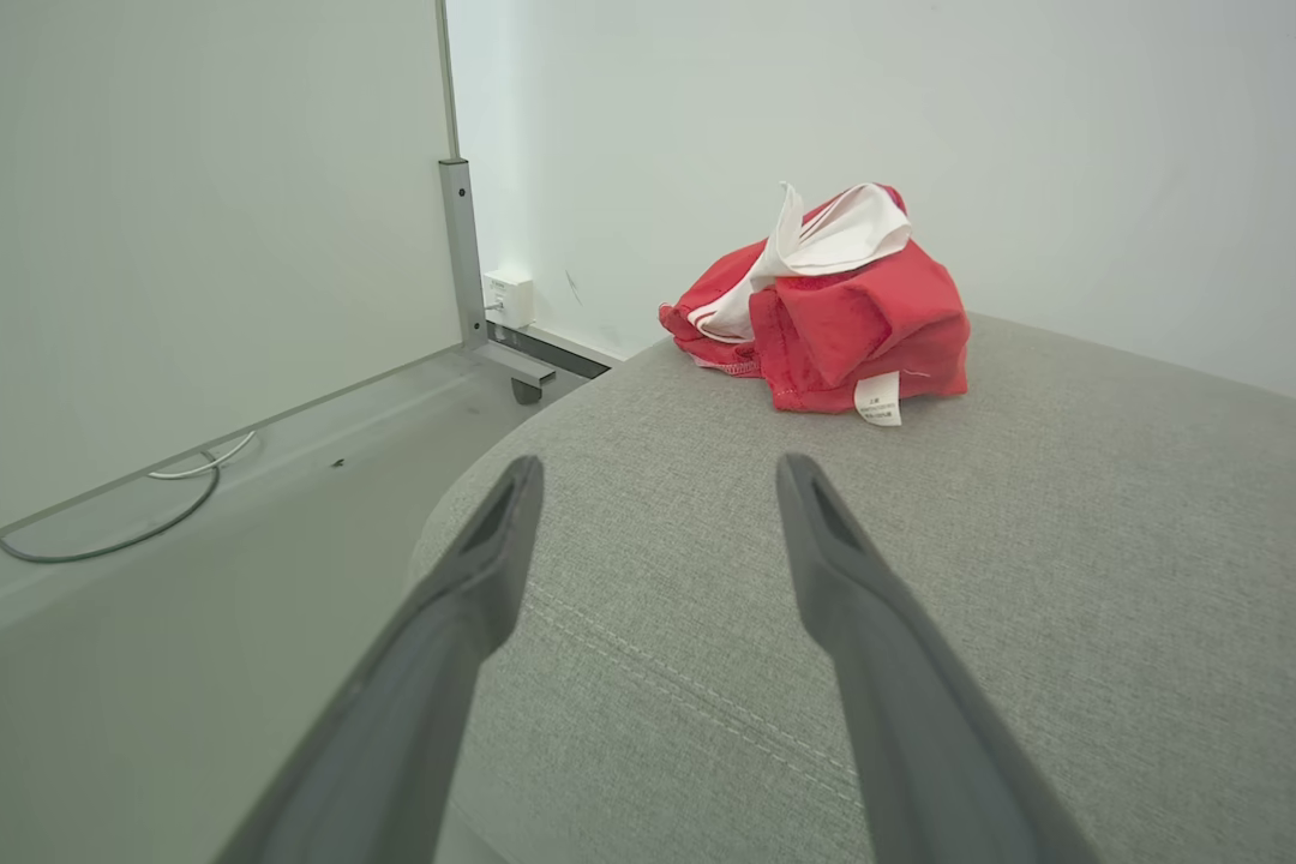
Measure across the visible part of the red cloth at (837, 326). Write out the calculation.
True size ≈ 19.2 cm
Edge pixels: (665, 328), (969, 325)
Apparent size = sqrt((969 - 665)^2 + (328 - 325)^2) = 304 px
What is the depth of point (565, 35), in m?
0.821
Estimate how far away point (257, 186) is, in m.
0.679
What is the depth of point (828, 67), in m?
0.661
